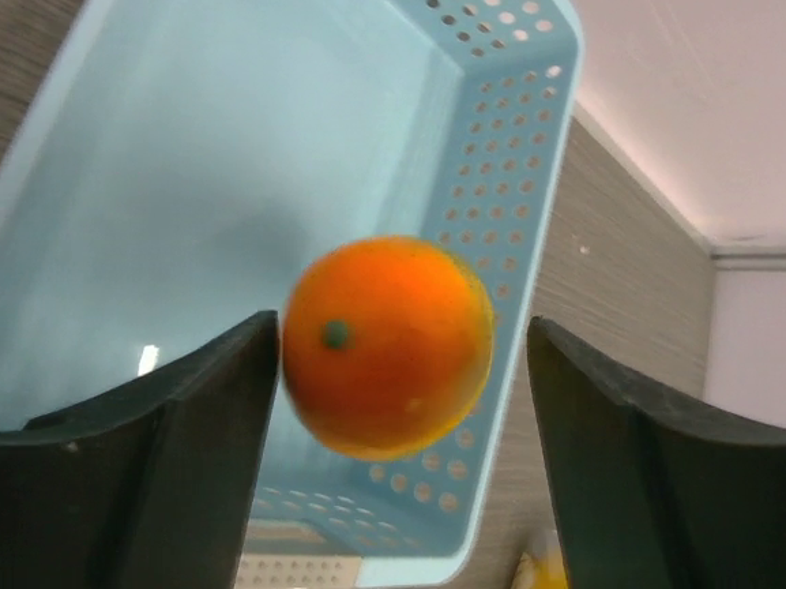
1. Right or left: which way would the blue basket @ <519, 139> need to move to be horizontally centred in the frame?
Left
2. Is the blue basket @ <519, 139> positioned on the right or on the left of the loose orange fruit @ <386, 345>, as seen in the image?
Right
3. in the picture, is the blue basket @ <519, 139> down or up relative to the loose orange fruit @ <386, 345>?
Up
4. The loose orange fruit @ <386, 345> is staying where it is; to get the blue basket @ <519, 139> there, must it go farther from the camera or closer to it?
Closer
